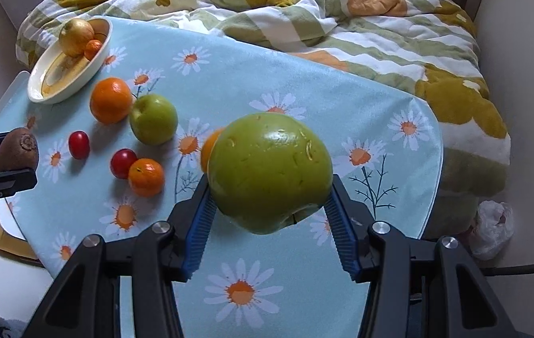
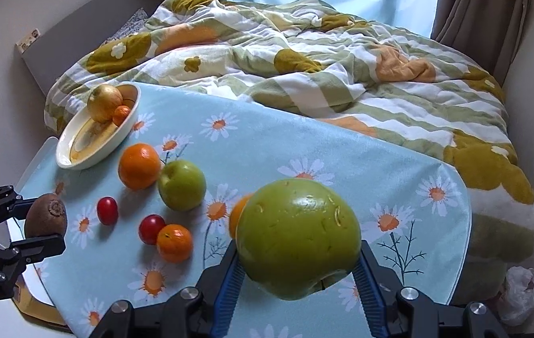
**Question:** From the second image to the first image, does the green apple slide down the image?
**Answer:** no

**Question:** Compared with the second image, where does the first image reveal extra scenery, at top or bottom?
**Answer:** bottom

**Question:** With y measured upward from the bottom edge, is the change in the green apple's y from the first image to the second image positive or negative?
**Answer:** negative

